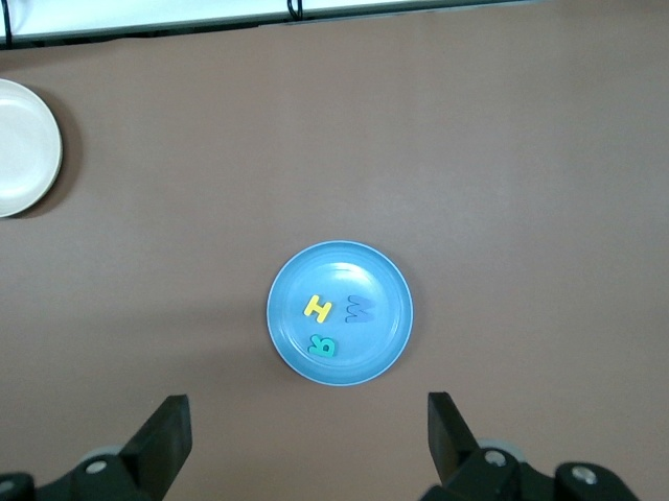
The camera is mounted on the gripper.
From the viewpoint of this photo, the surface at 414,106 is 568 mm away.
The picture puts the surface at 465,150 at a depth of 565 mm.
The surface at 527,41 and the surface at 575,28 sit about 68 mm from each other.
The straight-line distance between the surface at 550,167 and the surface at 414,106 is 207 mm.
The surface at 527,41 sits 562 mm from the camera.
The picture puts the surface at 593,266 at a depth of 556 mm.
